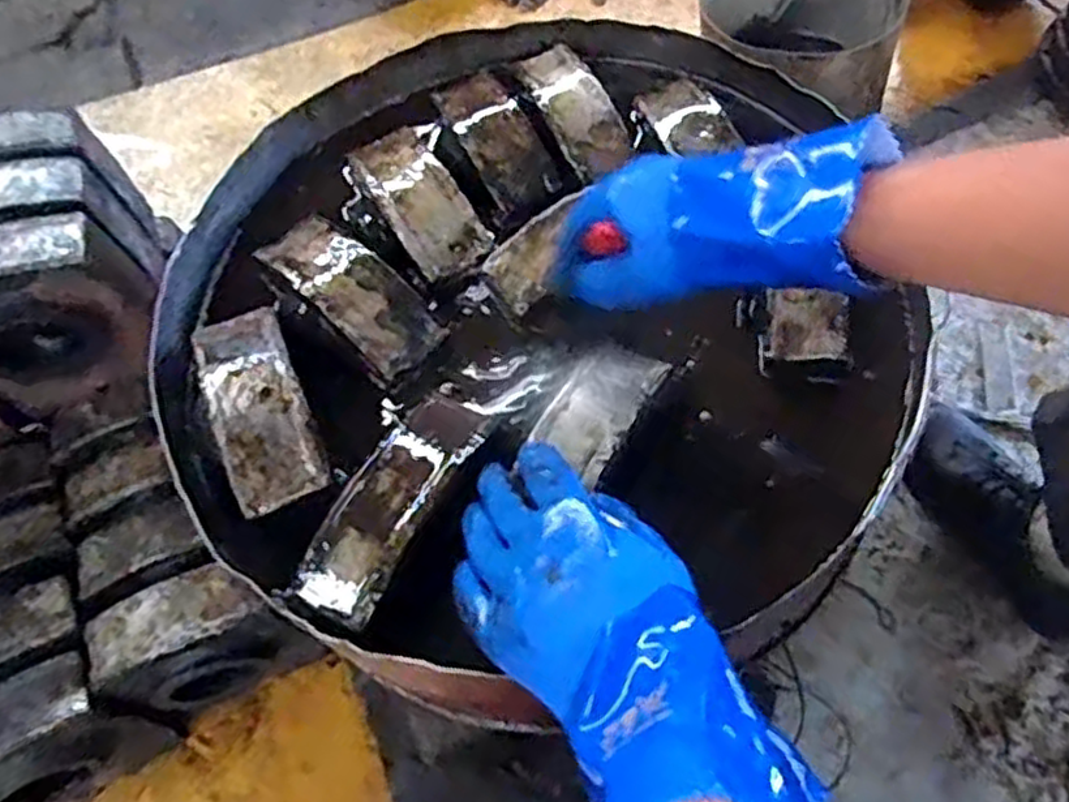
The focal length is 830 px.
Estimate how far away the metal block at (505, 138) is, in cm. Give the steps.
Edge pixels: (462, 79), (539, 210)
Physical size ≈ 13.3 cm
Apparent size = √((539 − 462)² + (210 − 79)²) = 152 px
Distance = focal length × physical size / apparent size = 830 × 13.3 / 152 = 72.6 cm
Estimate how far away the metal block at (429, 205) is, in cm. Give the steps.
Edge pixels: (373, 141), (472, 269)
Physical size ≈ 13.5 cm
Apparent size = √((472 − 373)² + (269 − 141)²) = 162 px
Distance = focal length × physical size / apparent size = 830 × 13.5 / 162 = 69.2 cm
